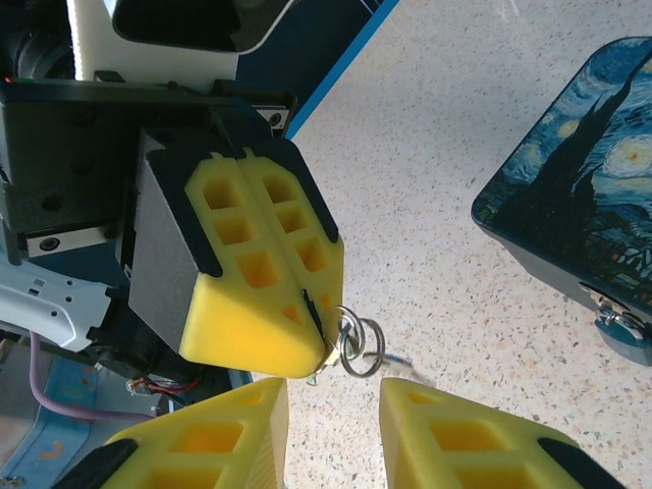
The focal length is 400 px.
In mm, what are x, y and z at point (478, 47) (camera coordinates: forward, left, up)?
(431, -165, 220)

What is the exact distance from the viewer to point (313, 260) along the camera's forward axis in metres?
0.122

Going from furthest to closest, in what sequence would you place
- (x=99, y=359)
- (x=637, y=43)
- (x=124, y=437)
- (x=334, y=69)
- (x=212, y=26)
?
(x=334, y=69) → (x=99, y=359) → (x=637, y=43) → (x=212, y=26) → (x=124, y=437)

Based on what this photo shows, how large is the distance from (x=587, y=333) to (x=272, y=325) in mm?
211

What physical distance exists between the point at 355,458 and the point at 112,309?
289 millimetres

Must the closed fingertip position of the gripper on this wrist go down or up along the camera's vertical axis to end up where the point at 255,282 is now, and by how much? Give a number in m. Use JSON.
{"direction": "up", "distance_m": 0.025}

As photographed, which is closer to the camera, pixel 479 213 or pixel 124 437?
pixel 124 437

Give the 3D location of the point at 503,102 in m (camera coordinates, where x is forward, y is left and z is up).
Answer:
(0.364, -0.162, 0.135)

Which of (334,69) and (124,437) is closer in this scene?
(124,437)

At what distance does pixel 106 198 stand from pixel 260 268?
2.27 inches

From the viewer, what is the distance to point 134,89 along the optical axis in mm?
113

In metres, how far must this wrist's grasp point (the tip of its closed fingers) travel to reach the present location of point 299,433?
0.287

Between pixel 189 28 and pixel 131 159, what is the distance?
42mm

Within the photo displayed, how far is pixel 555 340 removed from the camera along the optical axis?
239 mm

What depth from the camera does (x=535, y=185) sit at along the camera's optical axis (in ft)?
0.695

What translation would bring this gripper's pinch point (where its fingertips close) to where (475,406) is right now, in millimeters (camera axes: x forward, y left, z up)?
(-19, -26, 5)

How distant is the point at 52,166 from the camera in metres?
0.106

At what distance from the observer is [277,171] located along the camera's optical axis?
0.406 ft

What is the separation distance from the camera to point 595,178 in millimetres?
190

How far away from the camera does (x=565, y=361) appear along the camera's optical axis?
0.230 m

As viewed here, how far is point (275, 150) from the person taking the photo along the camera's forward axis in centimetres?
12.8

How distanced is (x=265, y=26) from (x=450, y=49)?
0.424 metres

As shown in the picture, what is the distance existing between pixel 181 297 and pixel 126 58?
0.072 metres

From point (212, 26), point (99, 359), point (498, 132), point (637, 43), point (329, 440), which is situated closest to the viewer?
point (212, 26)

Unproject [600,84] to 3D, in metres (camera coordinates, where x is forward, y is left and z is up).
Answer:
(0.213, -0.147, 0.089)

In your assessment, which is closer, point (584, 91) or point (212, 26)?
point (212, 26)

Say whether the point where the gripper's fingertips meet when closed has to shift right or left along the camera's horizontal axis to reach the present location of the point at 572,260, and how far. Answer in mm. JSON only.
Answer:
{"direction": "right", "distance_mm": 110}
